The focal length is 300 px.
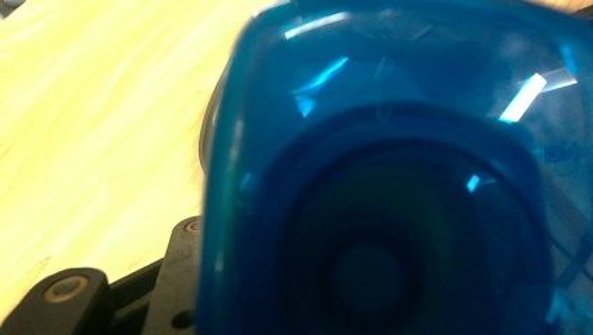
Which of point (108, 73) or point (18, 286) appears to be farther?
point (108, 73)

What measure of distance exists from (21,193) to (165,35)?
178mm

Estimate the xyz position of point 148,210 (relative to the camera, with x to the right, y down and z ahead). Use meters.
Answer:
(-0.117, 0.033, 0.240)

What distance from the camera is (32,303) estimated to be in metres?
0.052

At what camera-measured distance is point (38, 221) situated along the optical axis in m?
0.239

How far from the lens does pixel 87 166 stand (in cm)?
24.8

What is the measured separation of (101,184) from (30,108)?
99mm

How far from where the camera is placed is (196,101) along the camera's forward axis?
261mm

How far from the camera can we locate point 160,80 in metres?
0.265

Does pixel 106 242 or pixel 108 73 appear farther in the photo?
pixel 108 73

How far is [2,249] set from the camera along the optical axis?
23.4cm

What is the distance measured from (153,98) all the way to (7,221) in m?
0.148

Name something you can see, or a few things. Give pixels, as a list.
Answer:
- blue-capped bottle (390, 189)

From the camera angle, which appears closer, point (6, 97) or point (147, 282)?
point (147, 282)

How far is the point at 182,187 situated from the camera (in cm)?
24.4

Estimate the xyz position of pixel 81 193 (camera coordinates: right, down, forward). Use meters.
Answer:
(-0.174, 0.021, 0.243)

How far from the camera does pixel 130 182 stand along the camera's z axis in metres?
0.245

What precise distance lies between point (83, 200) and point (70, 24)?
168mm
